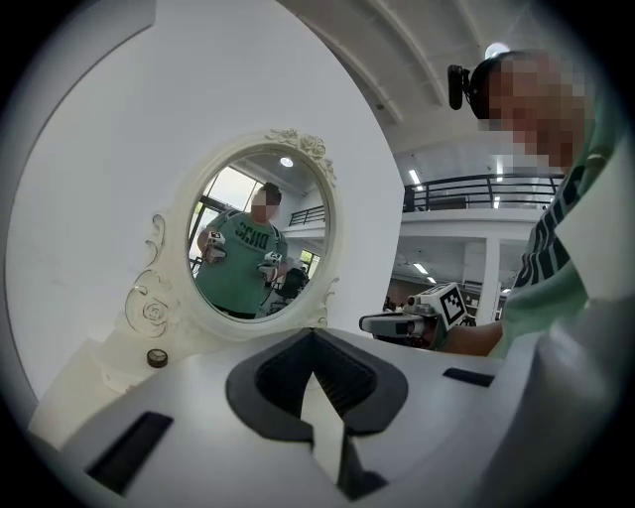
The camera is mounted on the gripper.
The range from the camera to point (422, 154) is 3284 mm.
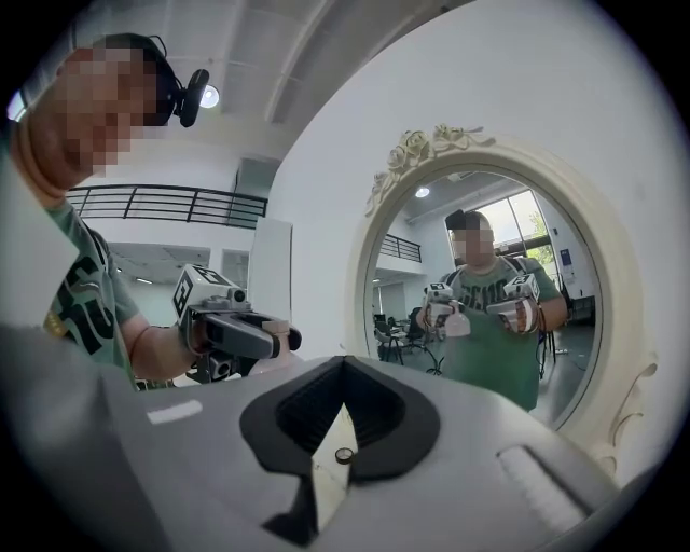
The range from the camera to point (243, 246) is 2850 mm.
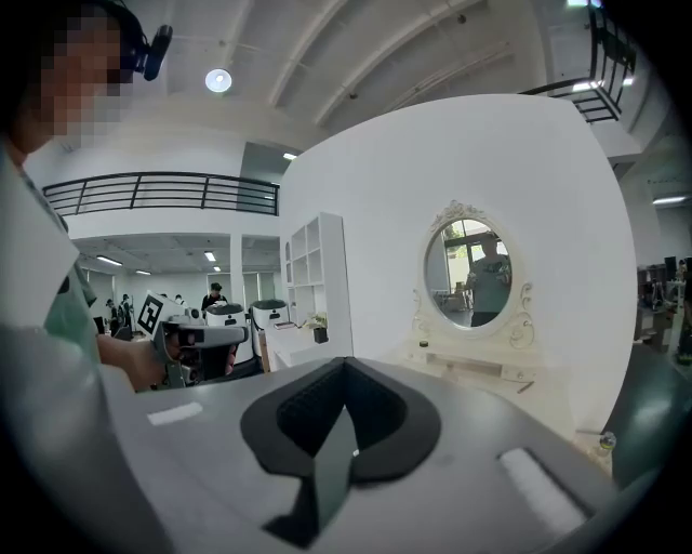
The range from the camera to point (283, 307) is 2423 mm.
